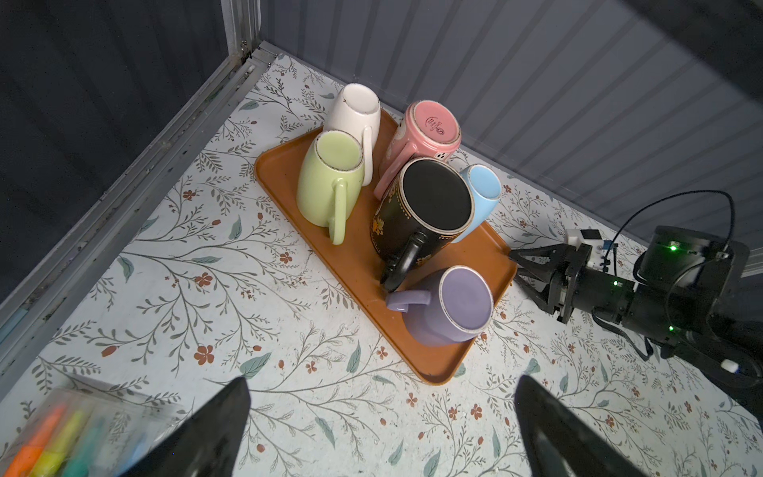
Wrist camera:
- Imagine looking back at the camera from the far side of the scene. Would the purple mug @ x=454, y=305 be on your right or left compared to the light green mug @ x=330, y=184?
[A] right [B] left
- B
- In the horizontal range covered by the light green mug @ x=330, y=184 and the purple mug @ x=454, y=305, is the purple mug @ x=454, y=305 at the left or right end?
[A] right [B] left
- A
